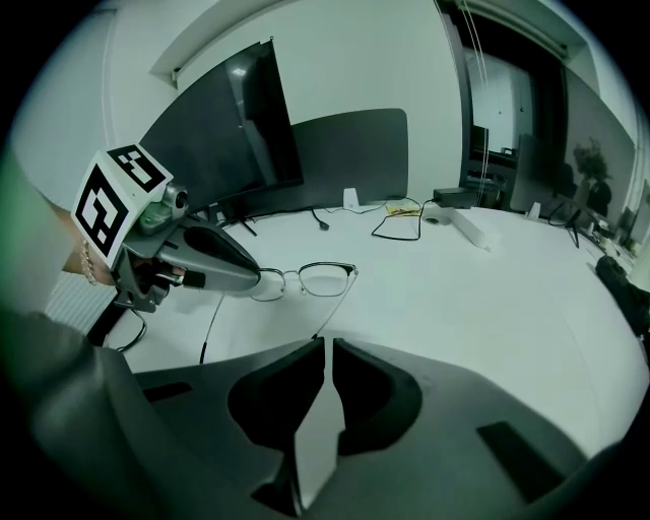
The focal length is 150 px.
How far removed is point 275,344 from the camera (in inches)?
5.77

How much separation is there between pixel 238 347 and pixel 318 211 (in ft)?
1.366

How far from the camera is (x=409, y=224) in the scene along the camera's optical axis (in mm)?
313

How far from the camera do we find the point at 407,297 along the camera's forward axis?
0.168 meters

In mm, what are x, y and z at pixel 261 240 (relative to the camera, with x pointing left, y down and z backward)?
(167, -55, -375)

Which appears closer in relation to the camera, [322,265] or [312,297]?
[312,297]

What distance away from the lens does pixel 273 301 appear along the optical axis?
7.85 inches

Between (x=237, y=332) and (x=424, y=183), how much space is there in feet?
2.510

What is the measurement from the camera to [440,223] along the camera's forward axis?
0.983ft

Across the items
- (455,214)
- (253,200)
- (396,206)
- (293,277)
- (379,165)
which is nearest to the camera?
(293,277)

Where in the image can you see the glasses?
(311, 278)

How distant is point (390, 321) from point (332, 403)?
95 millimetres

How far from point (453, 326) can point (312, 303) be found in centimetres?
16.1

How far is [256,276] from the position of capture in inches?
6.43

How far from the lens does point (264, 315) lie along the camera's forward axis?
0.182 metres

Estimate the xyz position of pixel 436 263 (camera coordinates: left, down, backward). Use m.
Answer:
(-0.165, 0.003, -0.204)

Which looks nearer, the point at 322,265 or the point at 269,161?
the point at 322,265

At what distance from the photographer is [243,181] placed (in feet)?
1.203
